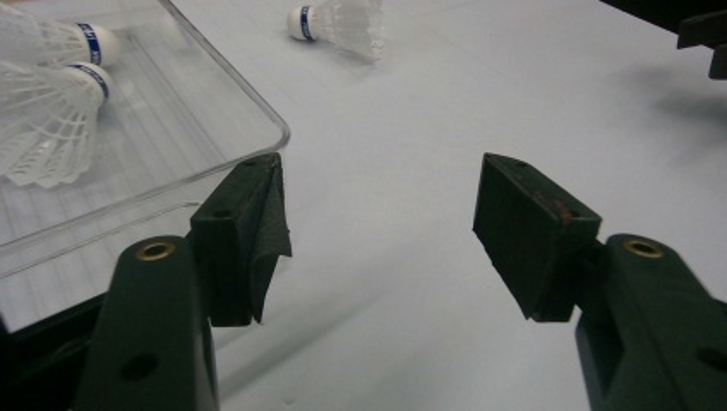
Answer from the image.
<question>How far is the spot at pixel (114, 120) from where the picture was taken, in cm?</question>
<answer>30.1 centimeters</answer>
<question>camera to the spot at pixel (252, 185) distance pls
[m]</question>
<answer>0.092 meters</answer>
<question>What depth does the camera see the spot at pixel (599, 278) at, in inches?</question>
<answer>3.0 inches</answer>
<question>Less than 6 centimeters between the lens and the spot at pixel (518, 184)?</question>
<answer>no</answer>
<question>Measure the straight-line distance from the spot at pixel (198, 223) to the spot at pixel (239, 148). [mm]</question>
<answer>255 millimeters</answer>
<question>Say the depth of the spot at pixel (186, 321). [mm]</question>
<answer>58 millimeters</answer>
